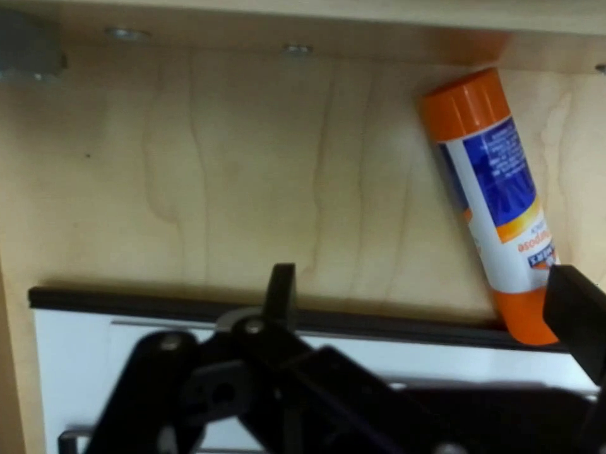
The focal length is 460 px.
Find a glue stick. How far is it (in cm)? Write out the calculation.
Position in the image: (495, 188)
Edges: (454, 81), (541, 345)
Size in the image = sqrt((541 - 454)^2 + (345 - 81)^2) = 278 px
Real size: about 10.5 cm
Distance = focal length * real size / size in the image = 460 * 10.5 / 278 = 17.4 cm
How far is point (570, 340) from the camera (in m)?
0.144
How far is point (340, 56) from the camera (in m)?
0.162
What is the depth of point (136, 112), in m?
0.172
